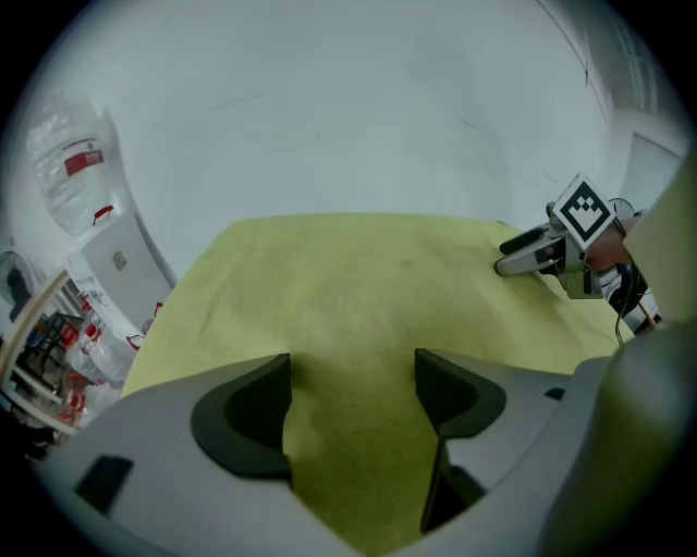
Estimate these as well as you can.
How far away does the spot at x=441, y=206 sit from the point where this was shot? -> 555 mm.
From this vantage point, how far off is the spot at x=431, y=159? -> 445 mm.
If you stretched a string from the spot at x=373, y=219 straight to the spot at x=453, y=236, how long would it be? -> 162 mm.
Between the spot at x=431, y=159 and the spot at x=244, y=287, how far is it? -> 625 mm.
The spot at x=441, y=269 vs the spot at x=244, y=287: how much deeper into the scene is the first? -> 46 mm.
